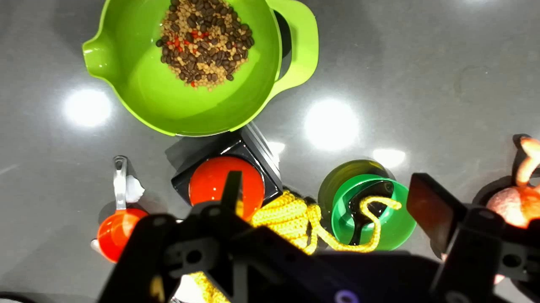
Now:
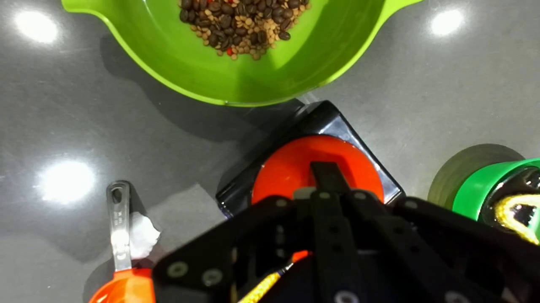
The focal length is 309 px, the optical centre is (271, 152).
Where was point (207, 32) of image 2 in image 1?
[178, 71]
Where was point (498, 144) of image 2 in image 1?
[372, 160]
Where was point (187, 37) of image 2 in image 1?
[164, 73]
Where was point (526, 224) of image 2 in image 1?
[377, 214]
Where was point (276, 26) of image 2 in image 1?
[224, 70]
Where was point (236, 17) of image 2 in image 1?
[198, 63]
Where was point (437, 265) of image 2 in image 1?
on the gripper
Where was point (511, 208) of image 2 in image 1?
[368, 204]
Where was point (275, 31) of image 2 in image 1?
[224, 73]
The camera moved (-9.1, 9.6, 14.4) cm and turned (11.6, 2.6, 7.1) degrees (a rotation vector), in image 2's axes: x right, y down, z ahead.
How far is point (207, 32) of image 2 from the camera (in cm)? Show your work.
Match in image 1: (178, 71)
Lens distortion: small
Without the rotation = (178, 71) rotated by (-11.6, -2.6, -7.1) degrees = (160, 147)
Shift in y = 147 - 32 = 115 px
Pixels from centre = 147 - 152 = -5 px
Depth = (focal length * move down - pixels from centre * move ahead) / shift = (309 * 9.6 - (-5) * 14.4) / 115 = (2966.4 - (-72)) / 115 = 3038.4 / 115 = 26.4 cm
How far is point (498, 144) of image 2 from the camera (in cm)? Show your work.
Match in image 1: (372, 160)
Lens distortion: small
Without the rotation = (372, 160) rotated by (-11.6, -2.6, -7.1) degrees = (363, 211)
Shift in x = 363 - 498 = -135 px
Pixels from centre = 363 - 271 = 92 px
Depth = (focal length * move right - pixels from centre * move ahead) / shift = (309 * (-9.1) - 92 * 14.4) / (-135) = (-2811.9 - 1324.8) / (-135) = -4136.7 / (-135) = 30.6 cm
